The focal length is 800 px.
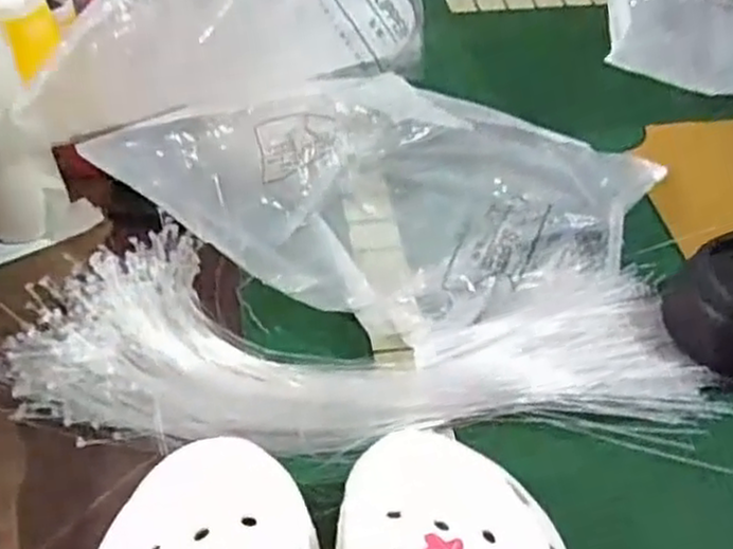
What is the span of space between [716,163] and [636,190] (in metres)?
0.071

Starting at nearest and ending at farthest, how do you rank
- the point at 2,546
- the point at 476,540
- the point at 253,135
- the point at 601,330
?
the point at 476,540
the point at 2,546
the point at 601,330
the point at 253,135

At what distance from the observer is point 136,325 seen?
1.631 ft

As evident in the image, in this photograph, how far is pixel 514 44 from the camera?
794 millimetres

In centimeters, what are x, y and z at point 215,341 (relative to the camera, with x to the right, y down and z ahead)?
(-9.5, 4.2, 50.1)

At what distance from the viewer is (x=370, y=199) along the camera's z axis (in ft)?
2.058

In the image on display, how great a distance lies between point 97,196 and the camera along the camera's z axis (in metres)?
0.605

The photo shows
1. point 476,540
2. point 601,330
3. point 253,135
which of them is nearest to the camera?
point 476,540

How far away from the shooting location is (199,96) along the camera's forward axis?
0.563 m

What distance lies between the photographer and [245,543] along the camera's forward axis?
13.40 inches

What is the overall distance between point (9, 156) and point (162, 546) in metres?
0.307

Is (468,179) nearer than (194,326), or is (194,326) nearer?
(194,326)

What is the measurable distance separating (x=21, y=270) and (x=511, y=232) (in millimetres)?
350

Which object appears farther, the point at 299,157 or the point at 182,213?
the point at 299,157

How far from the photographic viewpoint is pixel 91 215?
1.992 feet

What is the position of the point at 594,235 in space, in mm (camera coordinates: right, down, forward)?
(162, -28, 576)

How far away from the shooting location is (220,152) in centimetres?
57.2

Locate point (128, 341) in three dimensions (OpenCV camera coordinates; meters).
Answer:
(-0.146, 0.041, 0.487)

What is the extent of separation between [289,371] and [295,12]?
0.867 ft

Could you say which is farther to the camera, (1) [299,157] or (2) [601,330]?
(1) [299,157]

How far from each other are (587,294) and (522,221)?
0.233 feet

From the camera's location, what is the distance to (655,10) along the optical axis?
64.6 cm

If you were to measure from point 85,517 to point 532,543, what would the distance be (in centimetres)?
24.1
